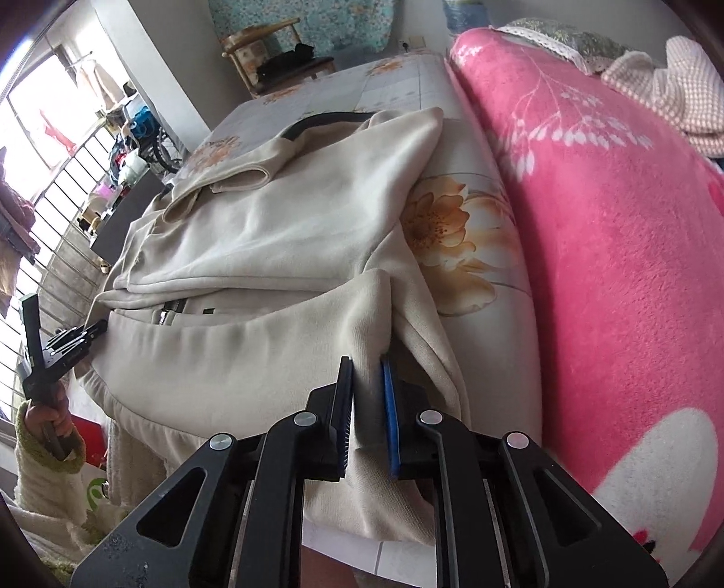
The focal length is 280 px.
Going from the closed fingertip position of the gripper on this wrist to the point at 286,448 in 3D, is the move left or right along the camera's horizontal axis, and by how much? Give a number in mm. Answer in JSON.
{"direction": "left", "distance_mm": 22}

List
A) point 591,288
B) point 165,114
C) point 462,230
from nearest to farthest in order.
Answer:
point 591,288, point 462,230, point 165,114

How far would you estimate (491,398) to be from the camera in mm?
116

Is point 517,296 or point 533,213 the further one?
point 533,213

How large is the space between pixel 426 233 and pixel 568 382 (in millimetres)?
124

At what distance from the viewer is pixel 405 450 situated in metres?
0.067

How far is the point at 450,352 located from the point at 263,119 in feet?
1.894

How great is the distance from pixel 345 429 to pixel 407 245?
0.365 ft

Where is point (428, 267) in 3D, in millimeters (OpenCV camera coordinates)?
(36, -17, 160)

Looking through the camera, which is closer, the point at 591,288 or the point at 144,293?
the point at 591,288

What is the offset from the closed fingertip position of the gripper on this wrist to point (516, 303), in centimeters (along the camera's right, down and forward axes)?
(8.0, -3.3, 0.9)

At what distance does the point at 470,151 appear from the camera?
0.202 meters

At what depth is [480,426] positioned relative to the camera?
11.0cm

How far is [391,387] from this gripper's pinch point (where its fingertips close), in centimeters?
3.8

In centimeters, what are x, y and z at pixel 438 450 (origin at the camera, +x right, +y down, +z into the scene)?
(1.9, 4.1, 6.4)

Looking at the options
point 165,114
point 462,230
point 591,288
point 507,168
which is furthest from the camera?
point 165,114

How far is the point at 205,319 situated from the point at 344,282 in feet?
0.416

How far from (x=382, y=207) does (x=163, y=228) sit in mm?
325

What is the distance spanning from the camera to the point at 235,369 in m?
0.168

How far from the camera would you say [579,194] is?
0.472ft

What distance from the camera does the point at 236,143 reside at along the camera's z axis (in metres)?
0.428

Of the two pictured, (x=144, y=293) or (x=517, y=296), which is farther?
(x=144, y=293)

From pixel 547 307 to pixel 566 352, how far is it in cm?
3.3

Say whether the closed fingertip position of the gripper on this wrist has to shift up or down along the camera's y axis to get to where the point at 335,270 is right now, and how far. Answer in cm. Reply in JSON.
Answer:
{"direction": "up", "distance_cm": 5.2}

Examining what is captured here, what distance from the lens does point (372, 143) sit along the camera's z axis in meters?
0.229

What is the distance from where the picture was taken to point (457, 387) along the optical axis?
0.108m

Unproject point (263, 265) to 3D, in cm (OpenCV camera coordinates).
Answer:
(-7.1, -2.1, 17.9)
